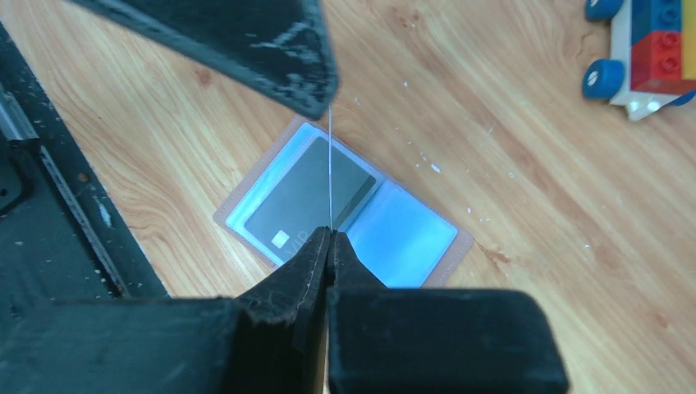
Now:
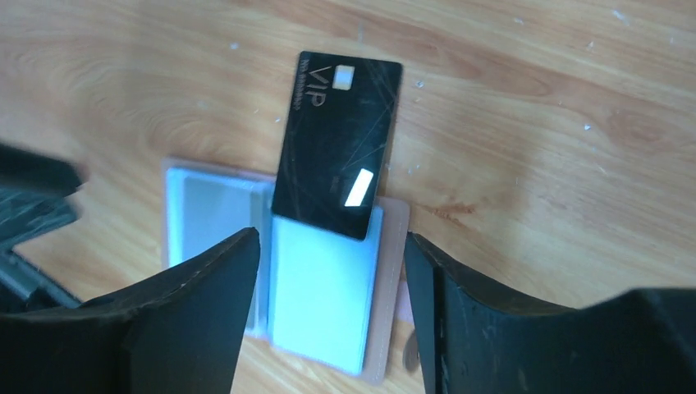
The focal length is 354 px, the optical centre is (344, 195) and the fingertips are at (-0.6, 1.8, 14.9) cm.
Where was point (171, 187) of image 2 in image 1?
[299, 136]
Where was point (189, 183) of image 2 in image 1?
[318, 143]
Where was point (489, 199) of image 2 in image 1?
[520, 259]
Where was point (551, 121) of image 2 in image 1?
[570, 233]
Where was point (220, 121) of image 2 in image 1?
[363, 117]
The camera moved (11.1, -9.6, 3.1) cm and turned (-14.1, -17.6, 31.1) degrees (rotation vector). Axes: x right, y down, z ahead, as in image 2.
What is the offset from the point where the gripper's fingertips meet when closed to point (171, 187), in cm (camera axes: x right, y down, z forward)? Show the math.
In image 1: (299, 136)
Lens distortion: small
Corrected for the turn = (299, 136) rotated by (14.1, 17.6, -31.1) degrees = (354, 50)
Parallax in x = 354 − 171 = 183 px
Pixels from centre = 354 − 344 = 10 px
Depth = (focal length × move right − pixels from centre × move ahead) ÷ parallax = (354 × 11.1 − 10 × 3.1) ÷ 183 = (3929.4 − 31) ÷ 183 = 3898.4 ÷ 183 = 21.3 cm
Right of the camera = (x − centre x) × depth ÷ focal length = (171 − 344) × 21.3 ÷ 354 = -10.4 cm
Down from the camera = (y − centre y) × depth ÷ focal length = (187 − 195) × 21.3 ÷ 354 = -0.5 cm
From the fingertips = (right, down, depth) − fingertips = (-10.4, -0.5, 21.3) − (-0.6, 1.8, 14.9) = (-9.8, -2.3, 6.4) cm
Between the fingers? no
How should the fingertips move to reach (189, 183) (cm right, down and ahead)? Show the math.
In image 1: (318, 143)
Lens distortion: small
Corrected for the turn = (318, 143) rotated by (14.1, 17.6, -31.1) degrees = (375, 44)
Parallax in x = 375 − 189 = 186 px
Pixels from centre = 375 − 344 = 31 px
Depth = (focal length × move right − pixels from centre × move ahead) ÷ parallax = (354 × 11.1 − 31 × 3.1) ÷ 186 = (3929.4 − 96.1) ÷ 186 = 3833.3 ÷ 186 = 20.6 cm
Right of the camera = (x − centre x) × depth ÷ focal length = (189 − 344) × 20.6 ÷ 354 = -9.0 cm
Down from the camera = (y − centre y) × depth ÷ focal length = (183 − 195) × 20.6 ÷ 354 = -0.7 cm
From the fingertips = (right, down, depth) − fingertips = (-9.0, -0.7, 20.6) − (-0.6, 1.8, 14.9) = (-8.4, -2.5, 5.7) cm
Between the fingers? no
